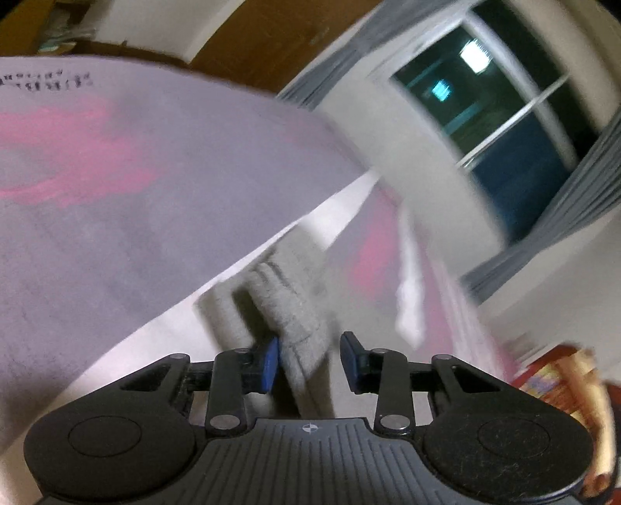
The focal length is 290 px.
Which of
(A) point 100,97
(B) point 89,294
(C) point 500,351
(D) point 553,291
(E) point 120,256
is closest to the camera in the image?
(B) point 89,294

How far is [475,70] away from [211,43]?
199.3 cm

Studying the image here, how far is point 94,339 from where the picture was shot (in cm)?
10.3

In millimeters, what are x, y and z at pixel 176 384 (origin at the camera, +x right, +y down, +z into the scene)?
(-40, 34, 76)

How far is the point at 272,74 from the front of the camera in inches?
67.47

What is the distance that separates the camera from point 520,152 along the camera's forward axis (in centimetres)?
161.1

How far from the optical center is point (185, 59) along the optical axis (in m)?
1.738

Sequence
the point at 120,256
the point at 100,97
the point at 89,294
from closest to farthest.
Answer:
the point at 89,294 → the point at 120,256 → the point at 100,97

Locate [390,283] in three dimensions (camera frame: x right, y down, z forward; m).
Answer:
(0.127, 0.021, 0.443)

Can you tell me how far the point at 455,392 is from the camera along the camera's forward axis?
7.1 cm

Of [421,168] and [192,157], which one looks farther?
[421,168]

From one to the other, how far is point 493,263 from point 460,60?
5.016 feet

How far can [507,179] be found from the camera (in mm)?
1722

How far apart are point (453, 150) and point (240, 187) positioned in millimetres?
1988

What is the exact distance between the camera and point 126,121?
195 mm

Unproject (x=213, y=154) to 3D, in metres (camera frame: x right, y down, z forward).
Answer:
(-0.101, -0.122, 0.278)

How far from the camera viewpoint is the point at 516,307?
1.938 metres

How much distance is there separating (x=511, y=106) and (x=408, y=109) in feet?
2.747

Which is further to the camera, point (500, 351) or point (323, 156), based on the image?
point (500, 351)

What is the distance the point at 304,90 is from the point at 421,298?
166.0 cm

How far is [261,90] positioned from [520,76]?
1971 mm

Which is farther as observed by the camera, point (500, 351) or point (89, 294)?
point (500, 351)

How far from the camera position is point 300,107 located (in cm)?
93.8
